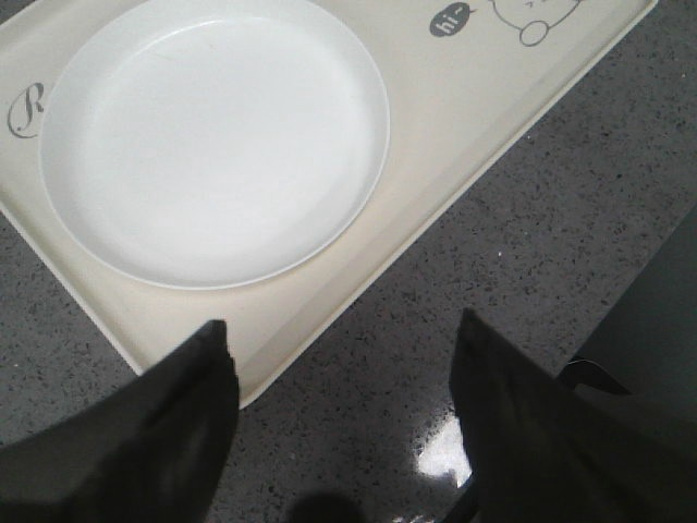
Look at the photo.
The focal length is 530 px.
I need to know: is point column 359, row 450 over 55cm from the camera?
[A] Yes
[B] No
[B]
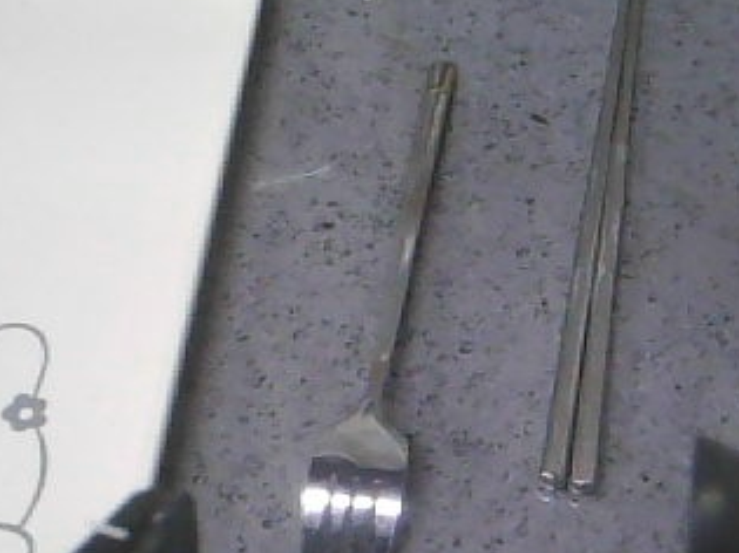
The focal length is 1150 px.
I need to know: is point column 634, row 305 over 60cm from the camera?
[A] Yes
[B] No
[B]
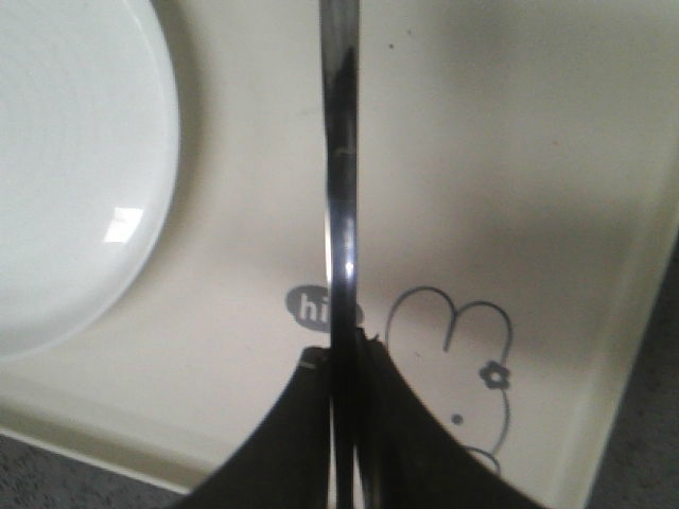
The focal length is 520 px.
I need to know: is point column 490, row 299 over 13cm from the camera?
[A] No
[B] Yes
[B]
